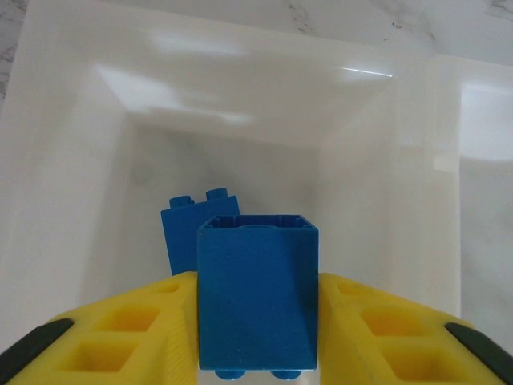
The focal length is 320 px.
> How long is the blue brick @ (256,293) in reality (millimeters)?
50
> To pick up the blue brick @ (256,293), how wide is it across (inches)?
1.2
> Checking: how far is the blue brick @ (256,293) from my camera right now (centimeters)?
8.1
